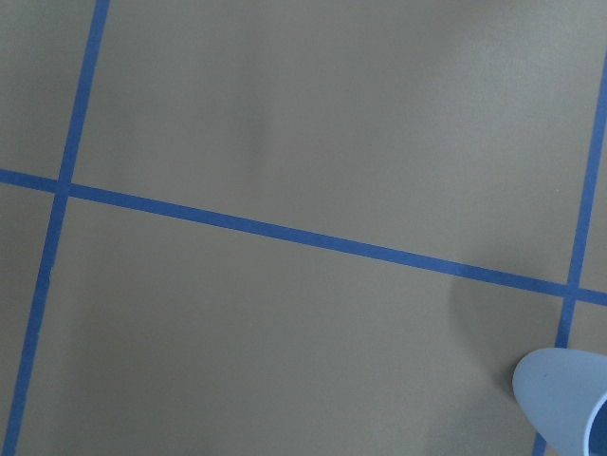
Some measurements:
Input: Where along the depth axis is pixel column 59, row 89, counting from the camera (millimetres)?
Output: 334 millimetres.
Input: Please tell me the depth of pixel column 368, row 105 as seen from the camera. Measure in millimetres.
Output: 341 millimetres.
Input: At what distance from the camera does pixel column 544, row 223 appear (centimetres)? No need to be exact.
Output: About 35 centimetres.
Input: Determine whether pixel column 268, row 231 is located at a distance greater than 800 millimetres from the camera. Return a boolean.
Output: false
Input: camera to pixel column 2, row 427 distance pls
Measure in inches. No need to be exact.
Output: The depth is 13 inches.
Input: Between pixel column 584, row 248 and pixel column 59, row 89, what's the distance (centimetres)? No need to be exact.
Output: roughly 43 centimetres
